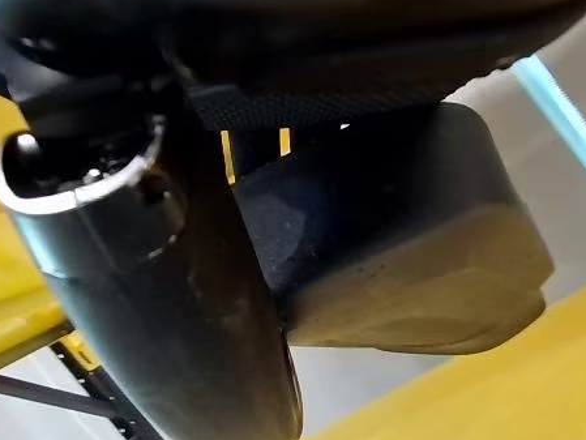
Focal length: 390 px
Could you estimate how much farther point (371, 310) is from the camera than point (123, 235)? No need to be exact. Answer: The gap is 3 cm.
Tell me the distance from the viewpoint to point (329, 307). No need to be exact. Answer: Approximately 8 cm.
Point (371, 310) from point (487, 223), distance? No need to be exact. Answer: Straight line: 3 cm.
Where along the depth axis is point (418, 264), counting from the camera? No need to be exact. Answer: 8 cm, roughly.
